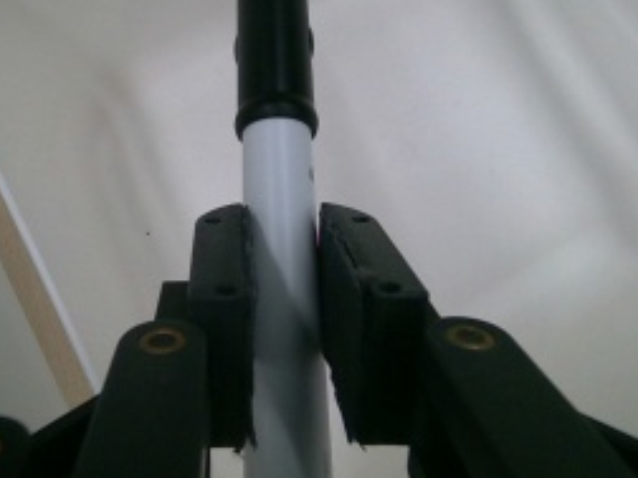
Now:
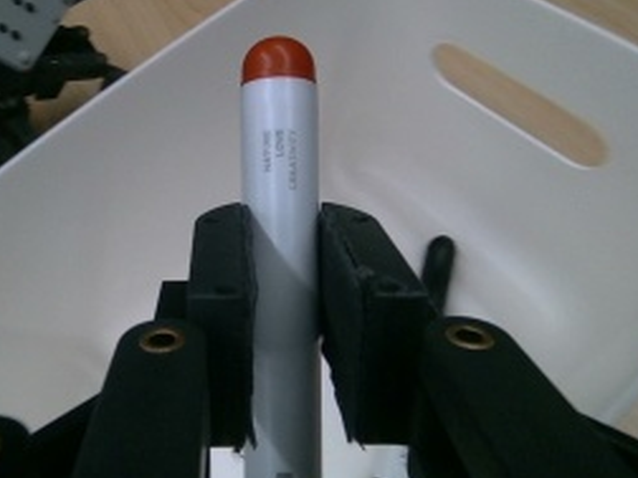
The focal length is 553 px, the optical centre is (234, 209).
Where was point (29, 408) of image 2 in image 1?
[44, 142]
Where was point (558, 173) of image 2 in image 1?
out of view
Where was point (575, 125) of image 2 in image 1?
out of view
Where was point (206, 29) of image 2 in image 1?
out of view
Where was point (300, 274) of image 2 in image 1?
moved
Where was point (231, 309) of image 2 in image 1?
on the gripper
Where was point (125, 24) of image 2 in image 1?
out of view
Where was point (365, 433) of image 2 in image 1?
on the gripper
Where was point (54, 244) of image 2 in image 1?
out of view
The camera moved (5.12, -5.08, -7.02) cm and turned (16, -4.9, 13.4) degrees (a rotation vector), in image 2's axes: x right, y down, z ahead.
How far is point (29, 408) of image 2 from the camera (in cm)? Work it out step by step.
Match in image 1: (44, 142)
Lens distortion: small
With the camera's turn undone = (44, 142) rotated by (-16, 4.9, -13.4) degrees = (101, 336)
Disparity in x = 101 - 29 = 72 px
Pixels from centre = 101 - 234 = -133 px
Depth = (focal length * move right - pixels from centre * move ahead) / disparity = (553 * 5.12 - (-133) * (-7.02)) / 72 = (2831.36 - 933.66) / 72 = 1897.7 / 72 = 26.4 cm
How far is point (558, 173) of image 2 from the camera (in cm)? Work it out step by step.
Match in image 1: out of view, so can't triangulate
Estimated depth: about 22.8 cm
